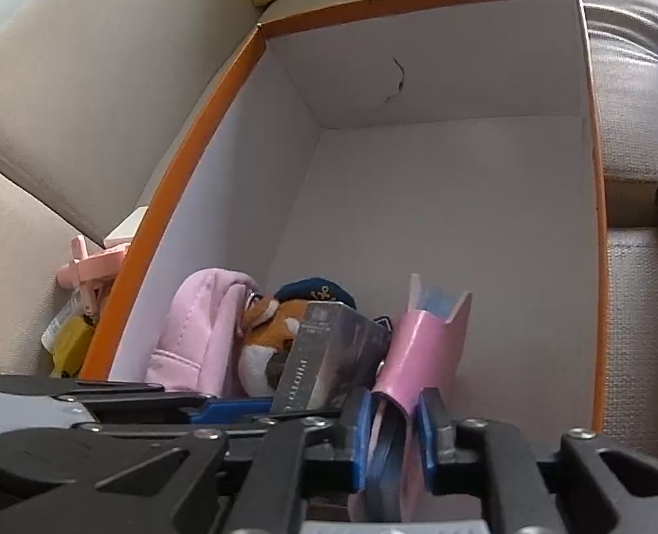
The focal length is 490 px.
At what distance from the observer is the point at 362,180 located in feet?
1.127

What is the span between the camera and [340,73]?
1.090 feet

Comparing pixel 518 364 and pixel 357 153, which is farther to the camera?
pixel 357 153

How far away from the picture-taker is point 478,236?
0.919 feet

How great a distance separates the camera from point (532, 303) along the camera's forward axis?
243 mm

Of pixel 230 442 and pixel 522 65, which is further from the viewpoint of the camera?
pixel 522 65

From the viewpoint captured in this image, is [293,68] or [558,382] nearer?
[558,382]

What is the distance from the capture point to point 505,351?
9.34 inches

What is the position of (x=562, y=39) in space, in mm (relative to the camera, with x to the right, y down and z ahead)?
(137, -144, 252)

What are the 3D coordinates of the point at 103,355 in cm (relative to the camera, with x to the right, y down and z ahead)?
(-11.9, 4.3, 23.0)

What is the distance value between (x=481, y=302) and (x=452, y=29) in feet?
0.568

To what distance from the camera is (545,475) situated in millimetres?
74

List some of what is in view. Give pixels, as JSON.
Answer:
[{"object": "pink key pouch", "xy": [423, 353]}]

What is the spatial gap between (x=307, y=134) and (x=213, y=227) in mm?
123

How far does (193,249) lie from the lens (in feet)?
0.934

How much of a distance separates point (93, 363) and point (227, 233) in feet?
0.398

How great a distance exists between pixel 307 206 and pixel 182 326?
149mm

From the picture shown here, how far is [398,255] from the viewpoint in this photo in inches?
11.71
